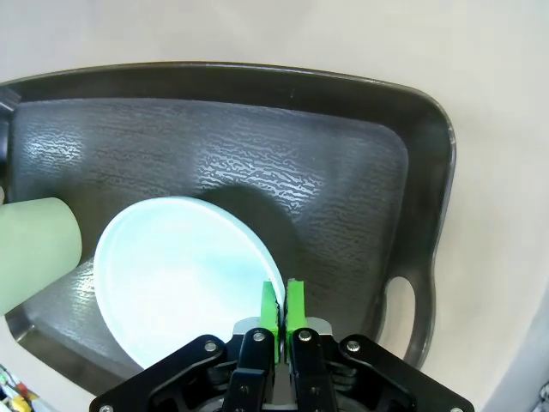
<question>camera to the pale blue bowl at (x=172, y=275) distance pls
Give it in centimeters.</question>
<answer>It's roughly 15.8 cm from the lens.</answer>
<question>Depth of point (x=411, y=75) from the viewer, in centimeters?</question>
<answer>Around 15.7 cm.</answer>
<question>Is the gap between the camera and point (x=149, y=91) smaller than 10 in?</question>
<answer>yes</answer>
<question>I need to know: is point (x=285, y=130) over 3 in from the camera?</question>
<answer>yes</answer>
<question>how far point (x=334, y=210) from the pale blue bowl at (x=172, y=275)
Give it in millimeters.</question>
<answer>approx 98 mm</answer>
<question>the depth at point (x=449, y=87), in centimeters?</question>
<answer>Around 15.4 cm.</answer>
